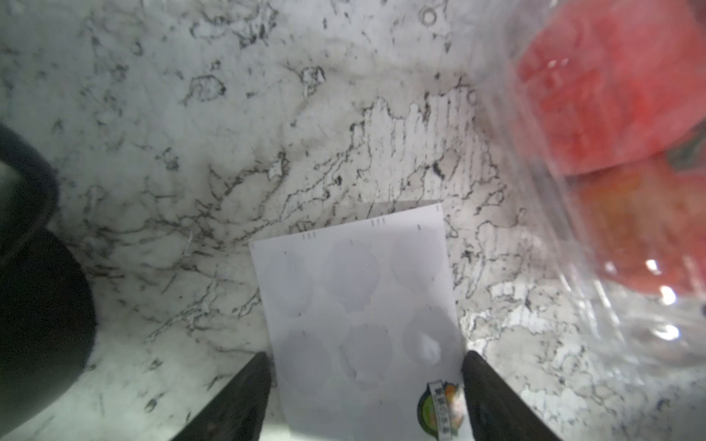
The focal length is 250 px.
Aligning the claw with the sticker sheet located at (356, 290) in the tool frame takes 2 millimetres to the left and 32 millimetres up.
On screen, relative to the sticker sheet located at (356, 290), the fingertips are lower.
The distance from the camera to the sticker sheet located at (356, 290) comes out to 83 millimetres.
